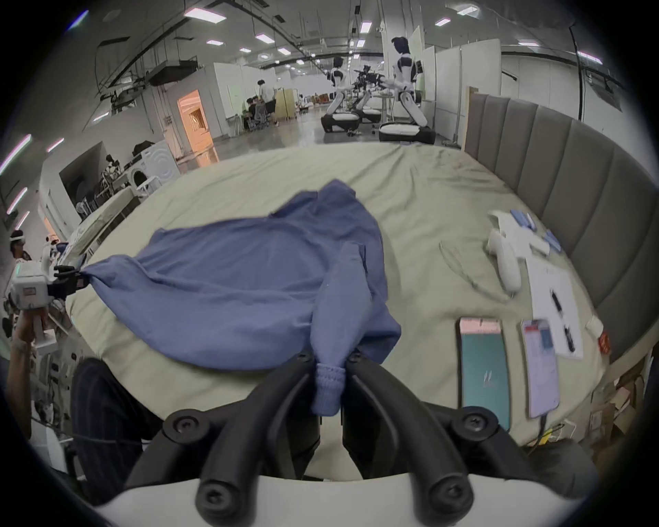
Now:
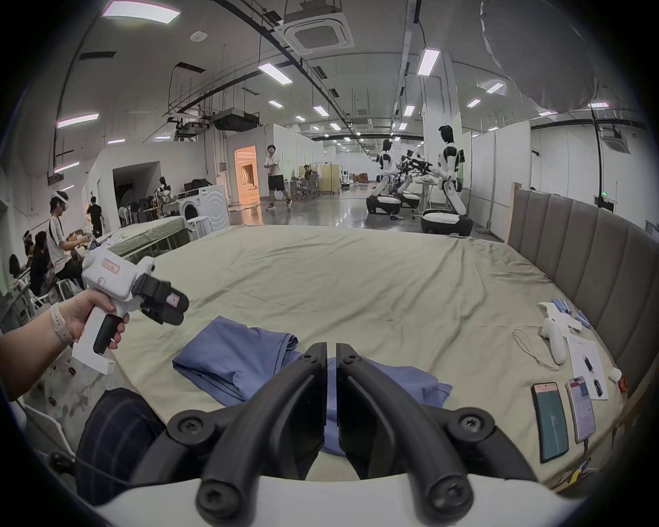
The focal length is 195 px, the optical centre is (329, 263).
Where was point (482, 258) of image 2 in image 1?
[424, 162]
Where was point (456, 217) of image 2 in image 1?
[416, 129]
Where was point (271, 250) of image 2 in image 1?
[195, 191]
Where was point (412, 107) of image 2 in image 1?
[369, 24]
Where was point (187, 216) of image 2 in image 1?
[137, 183]
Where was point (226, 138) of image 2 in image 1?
[165, 91]
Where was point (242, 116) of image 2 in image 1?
[178, 65]
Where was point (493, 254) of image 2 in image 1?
[441, 159]
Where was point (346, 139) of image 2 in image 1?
[299, 62]
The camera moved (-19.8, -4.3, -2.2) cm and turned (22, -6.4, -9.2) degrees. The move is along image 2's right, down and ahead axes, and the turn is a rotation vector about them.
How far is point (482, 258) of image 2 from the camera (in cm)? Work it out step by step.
In image 1: (424, 162)
Lens distortion: too large to triangulate
Estimated depth ≈ 68.6 cm
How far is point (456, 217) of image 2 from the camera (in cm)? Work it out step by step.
In image 1: (416, 129)
Lens distortion: too large to triangulate
Estimated depth ≈ 216.1 cm
